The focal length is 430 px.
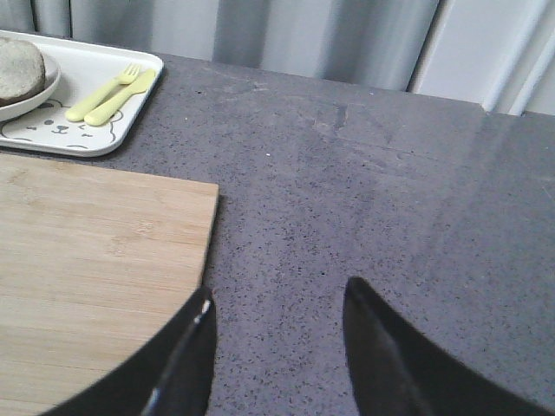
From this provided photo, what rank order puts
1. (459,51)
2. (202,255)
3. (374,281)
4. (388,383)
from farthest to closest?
1. (459,51)
2. (374,281)
3. (202,255)
4. (388,383)

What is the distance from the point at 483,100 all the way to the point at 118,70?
0.570 meters

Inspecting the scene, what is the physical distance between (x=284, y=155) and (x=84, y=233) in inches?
9.61

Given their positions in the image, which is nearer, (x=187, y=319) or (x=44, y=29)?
(x=187, y=319)

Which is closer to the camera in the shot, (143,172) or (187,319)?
(187,319)

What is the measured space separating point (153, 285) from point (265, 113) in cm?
33.1

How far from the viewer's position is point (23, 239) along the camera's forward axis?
325 millimetres

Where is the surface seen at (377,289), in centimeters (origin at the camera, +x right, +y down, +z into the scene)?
(8.7, 7.7, 36.2)

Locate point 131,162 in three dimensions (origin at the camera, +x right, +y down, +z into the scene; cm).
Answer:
(-14.9, -3.7, 44.5)

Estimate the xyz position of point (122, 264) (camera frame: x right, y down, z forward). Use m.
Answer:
(-0.113, 0.050, 0.320)

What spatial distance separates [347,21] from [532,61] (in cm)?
28.6

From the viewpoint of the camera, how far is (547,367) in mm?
326

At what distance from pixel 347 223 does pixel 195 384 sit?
13.58 inches

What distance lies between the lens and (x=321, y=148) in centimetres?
52.7

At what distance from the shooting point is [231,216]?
0.405 metres

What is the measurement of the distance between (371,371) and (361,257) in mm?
305

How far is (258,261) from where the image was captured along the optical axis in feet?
1.200

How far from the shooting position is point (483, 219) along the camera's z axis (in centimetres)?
46.2

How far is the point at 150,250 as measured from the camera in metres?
0.335

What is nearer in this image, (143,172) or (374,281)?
(374,281)

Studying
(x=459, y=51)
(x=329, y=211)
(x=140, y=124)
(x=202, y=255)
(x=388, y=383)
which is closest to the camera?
(x=388, y=383)

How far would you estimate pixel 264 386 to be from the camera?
0.281m

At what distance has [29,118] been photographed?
47.4 centimetres
